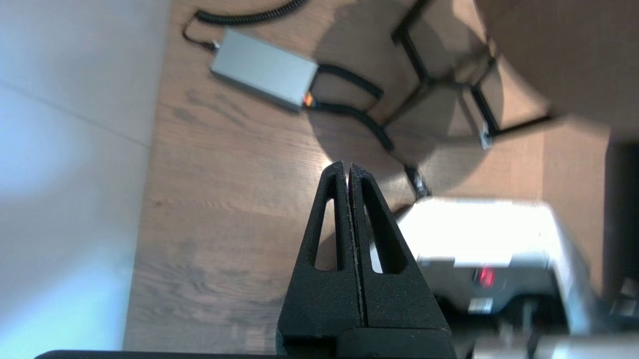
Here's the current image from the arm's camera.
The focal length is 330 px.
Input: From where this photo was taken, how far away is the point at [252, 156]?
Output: Approximately 80.0 cm.
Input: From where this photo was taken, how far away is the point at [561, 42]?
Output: Approximately 30.6 cm.
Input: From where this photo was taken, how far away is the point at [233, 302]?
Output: Approximately 74.6 cm.
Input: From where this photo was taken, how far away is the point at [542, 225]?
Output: Approximately 57.7 cm.
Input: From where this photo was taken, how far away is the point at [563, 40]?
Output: Approximately 30.3 cm.
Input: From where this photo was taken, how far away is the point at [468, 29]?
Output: Approximately 90.0 cm.
